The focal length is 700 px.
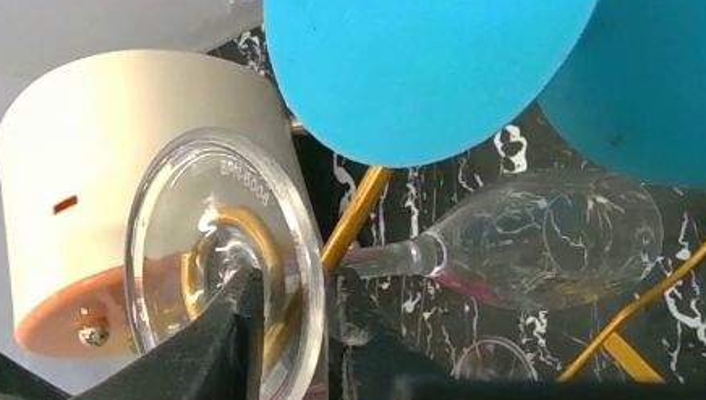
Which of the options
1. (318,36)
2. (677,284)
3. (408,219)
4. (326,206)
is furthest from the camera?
(326,206)

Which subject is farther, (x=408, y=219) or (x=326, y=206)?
(x=326, y=206)

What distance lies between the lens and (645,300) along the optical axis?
0.423 meters

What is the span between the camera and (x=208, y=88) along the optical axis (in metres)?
0.523

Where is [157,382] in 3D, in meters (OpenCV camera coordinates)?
(-0.023, 0.022, 0.083)

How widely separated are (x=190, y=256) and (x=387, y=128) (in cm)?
6.4

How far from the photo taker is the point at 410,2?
10.7cm

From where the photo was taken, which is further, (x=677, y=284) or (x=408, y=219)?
(x=408, y=219)

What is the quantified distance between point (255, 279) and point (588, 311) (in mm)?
366

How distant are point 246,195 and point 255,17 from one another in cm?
59.9

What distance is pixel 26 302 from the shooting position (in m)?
0.476

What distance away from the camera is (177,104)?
500 mm

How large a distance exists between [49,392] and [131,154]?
10.46 inches

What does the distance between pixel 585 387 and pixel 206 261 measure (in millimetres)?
122

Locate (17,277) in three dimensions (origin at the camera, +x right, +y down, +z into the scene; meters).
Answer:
(-0.240, 0.055, 0.491)

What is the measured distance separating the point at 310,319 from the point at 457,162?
415 millimetres

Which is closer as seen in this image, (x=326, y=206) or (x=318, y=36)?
(x=318, y=36)

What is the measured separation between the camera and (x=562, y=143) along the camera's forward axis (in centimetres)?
47.3

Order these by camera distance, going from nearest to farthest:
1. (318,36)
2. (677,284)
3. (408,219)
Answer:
(318,36) < (677,284) < (408,219)

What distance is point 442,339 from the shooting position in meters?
0.537

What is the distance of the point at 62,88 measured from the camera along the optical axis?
488 mm

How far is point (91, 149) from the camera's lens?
0.469 m

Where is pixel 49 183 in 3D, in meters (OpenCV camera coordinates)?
(-0.208, -0.011, 0.472)
